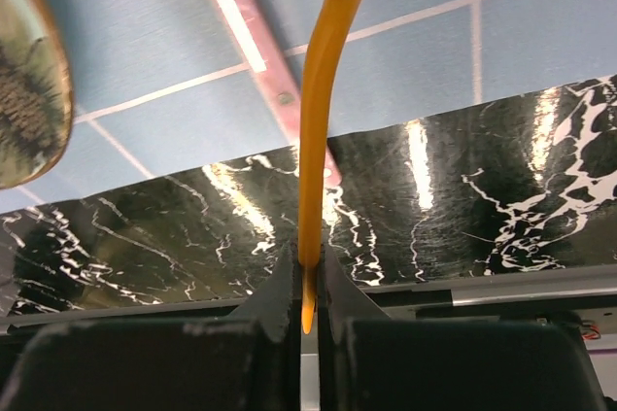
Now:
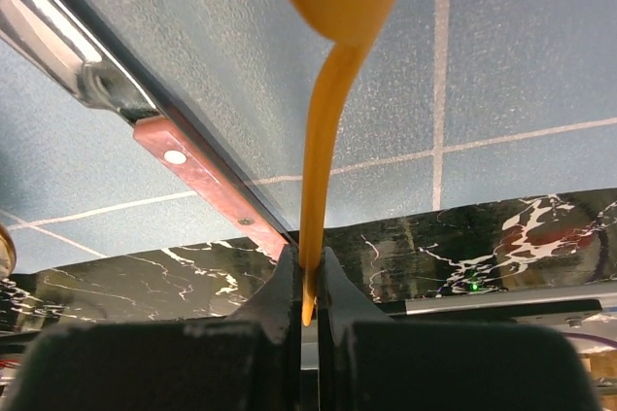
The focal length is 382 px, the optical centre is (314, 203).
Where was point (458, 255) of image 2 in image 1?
[506, 192]
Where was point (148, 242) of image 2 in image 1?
[191, 153]
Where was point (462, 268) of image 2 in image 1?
[512, 219]
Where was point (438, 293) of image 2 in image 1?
[487, 268]
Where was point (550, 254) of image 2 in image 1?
[611, 195]
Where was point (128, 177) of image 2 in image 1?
[181, 40]
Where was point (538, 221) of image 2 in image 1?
[593, 129]
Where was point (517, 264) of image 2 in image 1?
[574, 215]
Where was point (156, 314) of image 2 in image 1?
[193, 287]
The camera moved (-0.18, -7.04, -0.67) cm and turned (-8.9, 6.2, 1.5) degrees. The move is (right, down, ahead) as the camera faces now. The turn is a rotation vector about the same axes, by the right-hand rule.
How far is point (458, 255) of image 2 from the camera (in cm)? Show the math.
Same point in image 1: (506, 192)
Lens distortion: small
Corrected for the turn = (506, 192) rotated by (8.9, -6.2, -1.5) degrees = (458, 129)
Parallax in y = 129 - 255 = -126 px
Pixels from centre = 129 - 203 = -74 px
Depth = (focal length * move down - pixels from centre * move ahead) / parallax = (382 * (-7.04) - (-74) * (-0.67)) / (-126) = (-2689.28 - 49.58) / (-126) = -2738.86 / (-126) = 21.7 cm
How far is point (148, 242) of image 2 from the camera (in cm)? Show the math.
Same point in image 1: (191, 153)
Lens distortion: small
Corrected for the turn = (191, 153) rotated by (8.9, -6.2, -1.5) degrees = (136, 91)
Parallax in y = 91 - 242 = -151 px
Pixels from centre = 91 - 203 = -112 px
Depth = (focal length * move down - pixels from centre * move ahead) / parallax = (382 * (-7.04) - (-112) * (-0.67)) / (-151) = (-2689.28 - 75.04) / (-151) = -2764.32 / (-151) = 18.3 cm
